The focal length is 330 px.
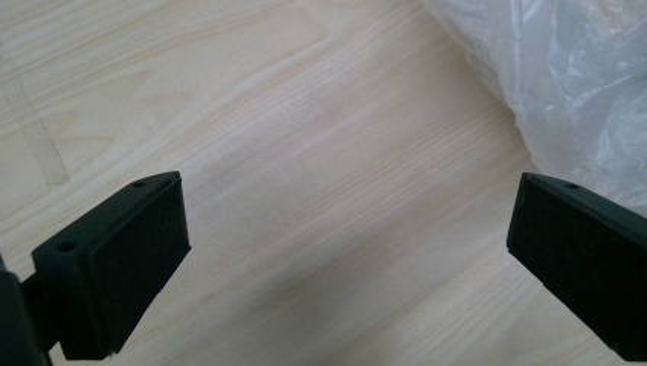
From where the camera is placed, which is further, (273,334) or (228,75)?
(228,75)

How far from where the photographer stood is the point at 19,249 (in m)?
0.135

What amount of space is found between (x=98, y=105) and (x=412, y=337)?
0.561 feet

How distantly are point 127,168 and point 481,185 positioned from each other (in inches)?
6.15

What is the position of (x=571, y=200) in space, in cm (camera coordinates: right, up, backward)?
(5.4, -0.4, -7.2)

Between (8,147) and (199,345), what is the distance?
12.2cm

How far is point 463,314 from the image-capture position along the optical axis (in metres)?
0.132

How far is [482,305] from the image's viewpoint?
133mm

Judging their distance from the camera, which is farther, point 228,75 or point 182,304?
point 228,75

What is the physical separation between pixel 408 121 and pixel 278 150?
0.061 m

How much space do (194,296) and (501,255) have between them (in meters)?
0.128

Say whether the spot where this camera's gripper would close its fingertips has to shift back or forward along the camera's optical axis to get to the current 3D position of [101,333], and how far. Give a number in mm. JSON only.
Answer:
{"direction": "back", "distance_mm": 51}

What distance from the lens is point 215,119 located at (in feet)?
0.497

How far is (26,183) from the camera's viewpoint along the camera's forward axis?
14.2 centimetres

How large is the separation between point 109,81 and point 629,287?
0.197m

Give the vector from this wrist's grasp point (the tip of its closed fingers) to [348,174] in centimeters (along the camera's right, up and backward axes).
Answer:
(0.1, 0.6, -3.5)

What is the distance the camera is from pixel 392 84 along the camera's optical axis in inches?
6.22

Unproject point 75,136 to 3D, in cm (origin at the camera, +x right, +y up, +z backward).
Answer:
(-11.2, 2.1, -14.8)

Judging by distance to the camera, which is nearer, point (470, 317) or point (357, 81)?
point (470, 317)

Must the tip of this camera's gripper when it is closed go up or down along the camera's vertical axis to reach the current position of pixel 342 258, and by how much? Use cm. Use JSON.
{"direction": "down", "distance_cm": 2.9}

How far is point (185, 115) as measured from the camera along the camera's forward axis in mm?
152

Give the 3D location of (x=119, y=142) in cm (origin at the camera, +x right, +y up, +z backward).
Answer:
(-9.1, 1.8, -14.8)

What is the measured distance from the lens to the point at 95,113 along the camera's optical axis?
0.495ft

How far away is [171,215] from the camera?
8.2cm

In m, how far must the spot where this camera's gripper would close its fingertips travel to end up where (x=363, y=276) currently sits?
0.044
